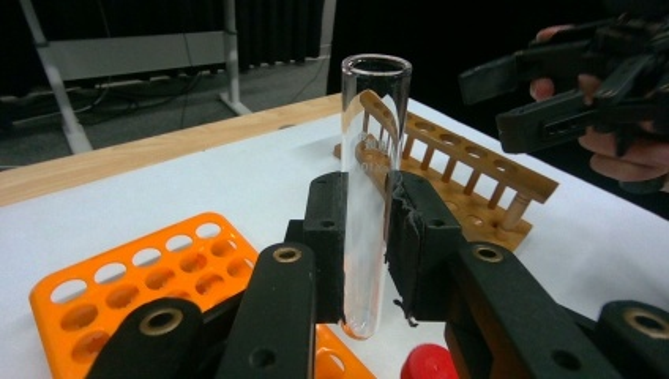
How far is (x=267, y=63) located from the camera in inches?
96.40

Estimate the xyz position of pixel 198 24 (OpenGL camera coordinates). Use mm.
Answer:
(-765, 928, -1906)

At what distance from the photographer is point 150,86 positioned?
198.4 centimetres

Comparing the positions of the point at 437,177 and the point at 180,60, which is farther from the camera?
the point at 180,60

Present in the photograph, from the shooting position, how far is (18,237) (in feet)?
0.946

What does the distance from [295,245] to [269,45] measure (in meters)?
2.549

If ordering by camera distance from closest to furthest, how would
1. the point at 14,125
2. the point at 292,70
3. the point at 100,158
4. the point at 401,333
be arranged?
1. the point at 401,333
2. the point at 100,158
3. the point at 14,125
4. the point at 292,70

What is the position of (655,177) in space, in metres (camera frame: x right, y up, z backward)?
(0.212, 0.008, -0.225)

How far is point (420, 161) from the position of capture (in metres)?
0.442

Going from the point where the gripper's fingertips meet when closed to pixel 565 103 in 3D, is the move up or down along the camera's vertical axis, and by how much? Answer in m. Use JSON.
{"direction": "up", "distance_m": 0.051}

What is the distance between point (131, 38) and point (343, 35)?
90.1 centimetres

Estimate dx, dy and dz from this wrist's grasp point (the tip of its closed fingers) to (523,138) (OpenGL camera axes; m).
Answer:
(0.090, 0.035, -0.066)

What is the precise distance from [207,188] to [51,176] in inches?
7.18

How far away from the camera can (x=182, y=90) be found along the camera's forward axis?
78.49 inches

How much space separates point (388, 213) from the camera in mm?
87

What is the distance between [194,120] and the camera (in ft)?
5.734

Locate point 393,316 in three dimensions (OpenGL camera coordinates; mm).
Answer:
(47, -101, -274)

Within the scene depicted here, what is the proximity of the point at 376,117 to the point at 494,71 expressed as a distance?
9.16 inches

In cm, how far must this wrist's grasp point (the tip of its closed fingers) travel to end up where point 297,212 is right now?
25.0

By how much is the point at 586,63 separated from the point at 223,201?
32.3 centimetres

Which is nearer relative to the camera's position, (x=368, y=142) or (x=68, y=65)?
(x=368, y=142)

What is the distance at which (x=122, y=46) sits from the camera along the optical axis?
56.71 inches

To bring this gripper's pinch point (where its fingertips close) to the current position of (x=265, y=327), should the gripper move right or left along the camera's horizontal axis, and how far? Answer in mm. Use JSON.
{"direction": "left", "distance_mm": 20}

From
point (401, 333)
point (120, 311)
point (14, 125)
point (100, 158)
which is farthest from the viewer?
point (14, 125)

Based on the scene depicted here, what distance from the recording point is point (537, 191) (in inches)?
11.51

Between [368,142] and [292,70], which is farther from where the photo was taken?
[292,70]

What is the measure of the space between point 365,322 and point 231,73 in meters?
1.882
